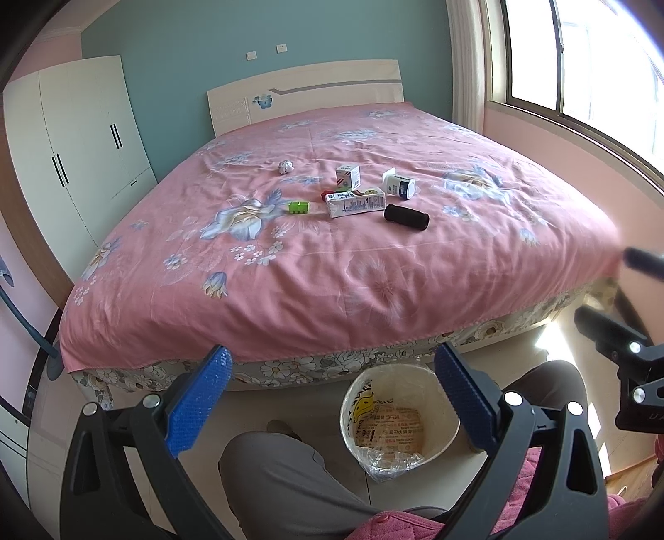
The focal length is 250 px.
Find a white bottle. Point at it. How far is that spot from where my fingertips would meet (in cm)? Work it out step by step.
Where the fingertips would meet: at (334, 341), depth ≈ 13.1 cm
White bottle: at (399, 184), depth ≈ 52.2 cm
Ahead = object depth − fingertip depth = 52.2 − 13.1 = 39.1 cm
Right of the fingertips ≈ 14.2 cm
Down from the fingertips ≈ -23.6 cm
Total distance = √(ahead² + right² + down²) = √(39.1² + 14.2² + (-23.6)²) = 47.8 cm
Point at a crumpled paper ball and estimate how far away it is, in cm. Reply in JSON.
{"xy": [285, 166], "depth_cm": 75.6}
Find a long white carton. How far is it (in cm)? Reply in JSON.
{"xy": [355, 206], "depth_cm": 50.7}
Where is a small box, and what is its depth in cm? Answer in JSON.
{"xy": [347, 177], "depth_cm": 59.0}
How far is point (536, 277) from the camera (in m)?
0.408
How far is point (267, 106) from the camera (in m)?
1.856
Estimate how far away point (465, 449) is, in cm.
57.0
